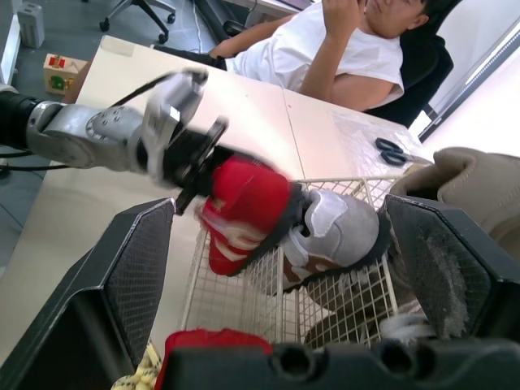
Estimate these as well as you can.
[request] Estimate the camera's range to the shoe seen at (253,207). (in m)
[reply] 0.233 m.
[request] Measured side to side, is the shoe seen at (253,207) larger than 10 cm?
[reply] No.
